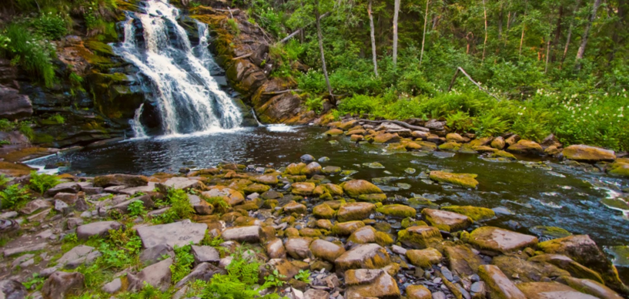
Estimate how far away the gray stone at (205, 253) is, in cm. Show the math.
Opposite edges: (191, 252), (219, 252)
Actual size ≈ 31.7 cm
Size in the image = 219 − 191 = 28 px
Focal length ≈ 280 px
Depth = focal length × actual size / size in the image = 280 × 31.7 / 28 = 317.0 cm
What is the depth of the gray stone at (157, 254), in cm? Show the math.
Opposite edges: (139, 259), (173, 248)
Actual size ≈ 40.5 cm
Size in the image = √((173 − 139)² + (259 − 248)²) = 36 px
Depth = focal length × actual size / size in the image = 280 × 40.5 / 36 = 315.0 cm
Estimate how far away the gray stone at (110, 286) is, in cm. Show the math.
Opposite edges: (102, 290), (121, 279)
Actual size ≈ 20.5 cm
Size in the image = √((121 − 102)² + (290 − 279)²) = 22 px
Depth = focal length × actual size / size in the image = 280 × 20.5 / 22 = 260.9 cm
